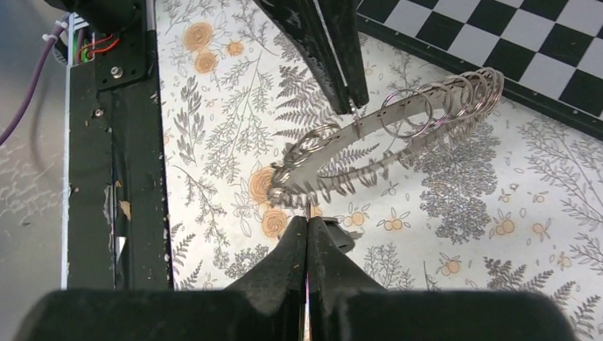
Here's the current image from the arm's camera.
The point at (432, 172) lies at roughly 35.6cm from the camera.
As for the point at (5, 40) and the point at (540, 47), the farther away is the point at (5, 40).
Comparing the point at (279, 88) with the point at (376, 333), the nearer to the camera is the point at (376, 333).
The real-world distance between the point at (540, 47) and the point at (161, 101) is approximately 40.3cm.
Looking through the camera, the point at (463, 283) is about 32.3cm away.
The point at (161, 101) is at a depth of 45.2cm.
